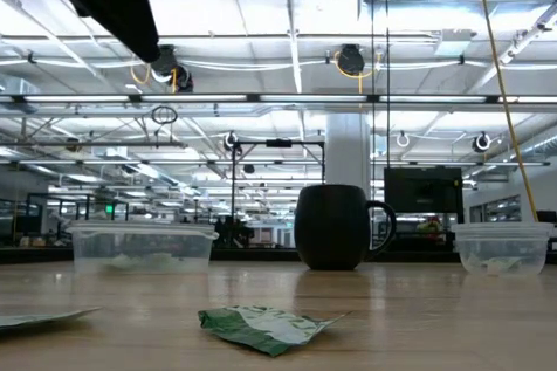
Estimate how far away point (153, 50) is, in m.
0.264
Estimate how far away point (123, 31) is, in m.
0.258
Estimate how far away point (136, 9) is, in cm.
22.8
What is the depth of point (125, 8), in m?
0.226
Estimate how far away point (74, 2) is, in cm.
29.1
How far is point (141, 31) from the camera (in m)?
0.232
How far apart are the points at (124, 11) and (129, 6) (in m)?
0.004
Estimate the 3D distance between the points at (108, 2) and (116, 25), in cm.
3.9
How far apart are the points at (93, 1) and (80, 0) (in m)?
0.014
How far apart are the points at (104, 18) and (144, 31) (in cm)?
4.9
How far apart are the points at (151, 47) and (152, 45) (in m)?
0.002
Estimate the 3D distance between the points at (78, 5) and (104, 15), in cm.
6.3
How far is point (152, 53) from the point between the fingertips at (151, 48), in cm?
1.4
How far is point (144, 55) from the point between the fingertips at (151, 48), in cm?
1.4
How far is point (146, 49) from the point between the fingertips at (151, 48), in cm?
1.5
